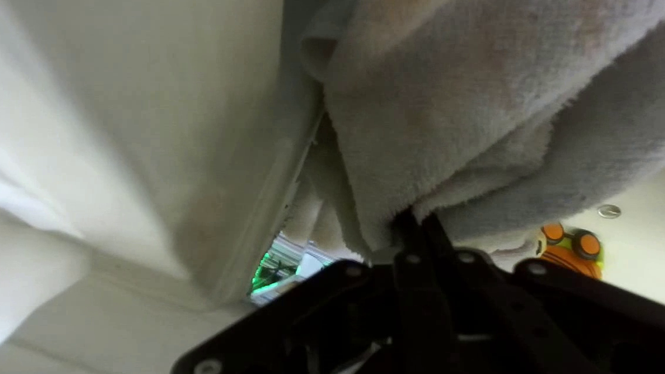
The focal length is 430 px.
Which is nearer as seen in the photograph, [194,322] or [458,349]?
[458,349]

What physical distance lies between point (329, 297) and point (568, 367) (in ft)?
0.174

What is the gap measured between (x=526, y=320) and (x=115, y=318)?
0.124 meters

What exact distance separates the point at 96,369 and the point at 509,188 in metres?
0.141

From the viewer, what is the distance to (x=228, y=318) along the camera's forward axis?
15.4 cm

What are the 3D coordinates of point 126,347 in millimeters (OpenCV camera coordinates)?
(-65, 51, 137)

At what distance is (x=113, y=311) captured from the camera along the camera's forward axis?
0.143 metres

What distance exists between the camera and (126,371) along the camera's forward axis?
0.435 ft

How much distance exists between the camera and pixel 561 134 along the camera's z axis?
13.2 cm

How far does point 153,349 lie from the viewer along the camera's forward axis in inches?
5.50

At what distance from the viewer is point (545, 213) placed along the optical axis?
140mm

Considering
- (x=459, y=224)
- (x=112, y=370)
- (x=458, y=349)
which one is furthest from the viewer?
(x=459, y=224)

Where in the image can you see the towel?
(431, 103)

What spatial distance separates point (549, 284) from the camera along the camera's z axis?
11.2cm

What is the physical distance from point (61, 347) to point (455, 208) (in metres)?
0.134

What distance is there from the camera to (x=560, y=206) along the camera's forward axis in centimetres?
13.7

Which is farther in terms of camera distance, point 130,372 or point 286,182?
point 286,182

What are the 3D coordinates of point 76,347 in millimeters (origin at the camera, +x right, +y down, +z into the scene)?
(-78, 49, 132)
